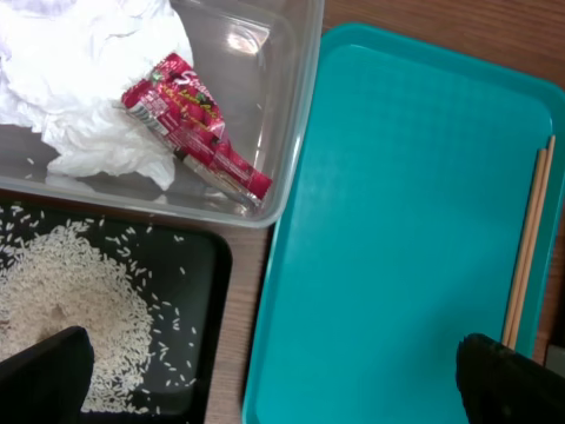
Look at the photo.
distance from camera to the rice at column 52, row 293 (mm) ... 314
pixel of the white napkin ... column 75, row 81
the red-and-white wrapper depth estimate (mm) ... 290
estimated depth of the black tray at column 206, row 293 (mm) ... 345
